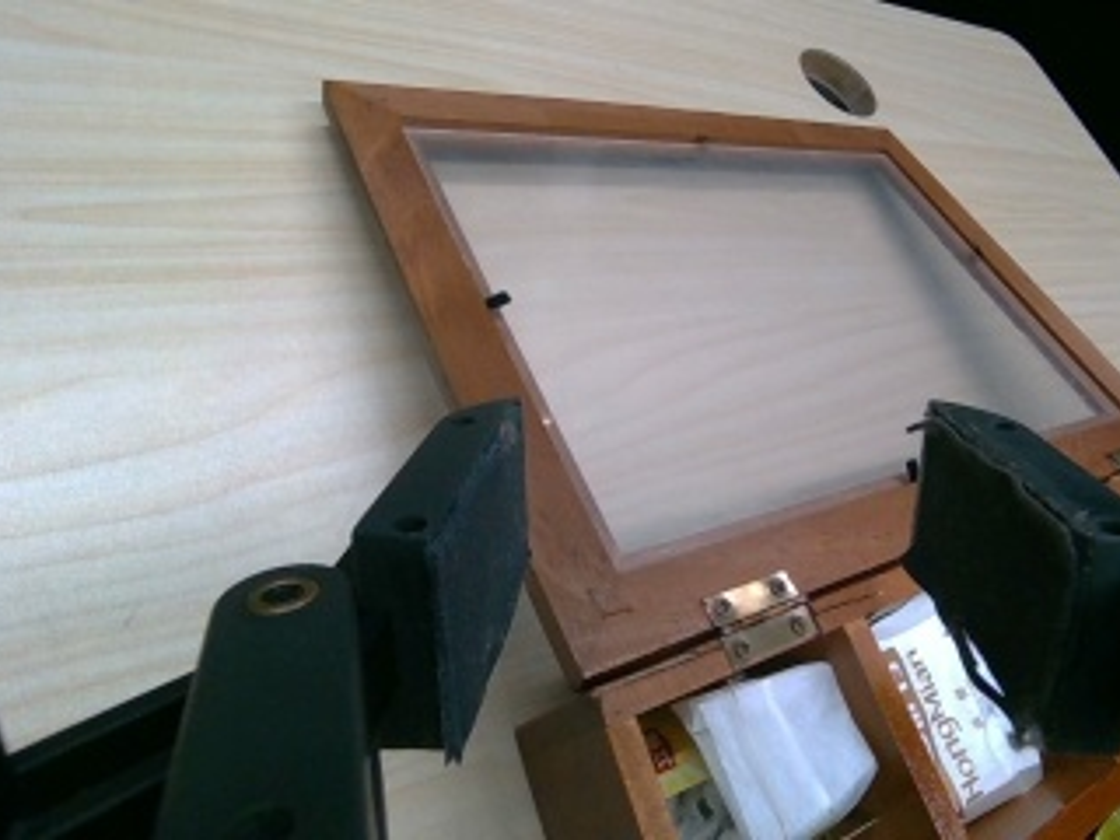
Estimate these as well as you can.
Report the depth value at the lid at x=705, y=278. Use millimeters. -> about 281 mm
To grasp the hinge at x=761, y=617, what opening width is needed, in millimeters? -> about 14 mm
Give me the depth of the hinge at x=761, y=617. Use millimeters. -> about 163 mm
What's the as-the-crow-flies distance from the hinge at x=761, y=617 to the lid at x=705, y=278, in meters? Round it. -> about 0.15 m
